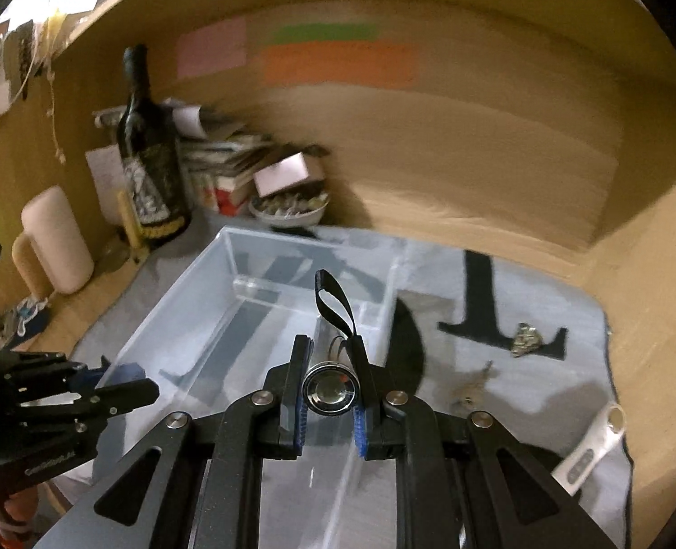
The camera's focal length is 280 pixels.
### Which is the more distant of the smooth silver cylindrical flashlight at (331, 391) and the surface at (266, 167)?
[1] the smooth silver cylindrical flashlight at (331, 391)
[2] the surface at (266, 167)
2

### Which is the more distant of the surface at (479, 209) and the surface at (408, 354)?
[1] the surface at (408, 354)
[2] the surface at (479, 209)
2

### the depth at the surface at (460, 323)?
[1] 1 inch
[2] 5 inches
[3] 10 inches
[4] 3 inches
3

